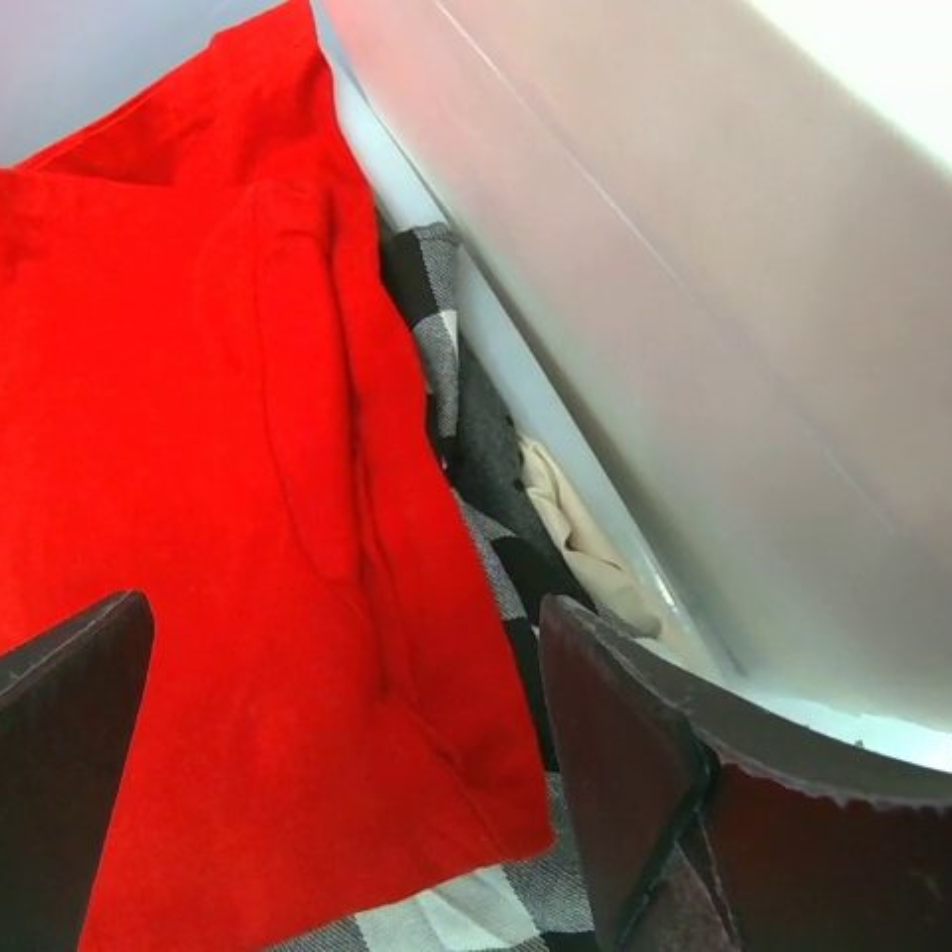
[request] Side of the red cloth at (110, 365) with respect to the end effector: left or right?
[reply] Left
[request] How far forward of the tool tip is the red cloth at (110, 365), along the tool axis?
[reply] 14.1 cm
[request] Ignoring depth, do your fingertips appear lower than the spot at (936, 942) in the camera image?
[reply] No
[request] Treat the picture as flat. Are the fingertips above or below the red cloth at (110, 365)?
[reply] Below
